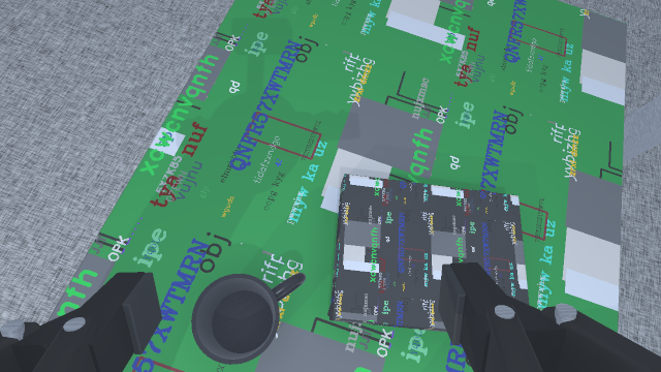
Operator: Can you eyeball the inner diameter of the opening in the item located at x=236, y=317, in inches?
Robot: Approx. 2.7 in
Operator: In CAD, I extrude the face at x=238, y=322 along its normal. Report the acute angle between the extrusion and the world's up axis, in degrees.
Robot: Approx. 0°
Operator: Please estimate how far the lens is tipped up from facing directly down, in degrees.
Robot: Approx. 23°
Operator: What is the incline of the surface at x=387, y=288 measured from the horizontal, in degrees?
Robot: Approx. 0°
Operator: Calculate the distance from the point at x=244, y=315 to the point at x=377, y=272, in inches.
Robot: Approx. 5.7 in
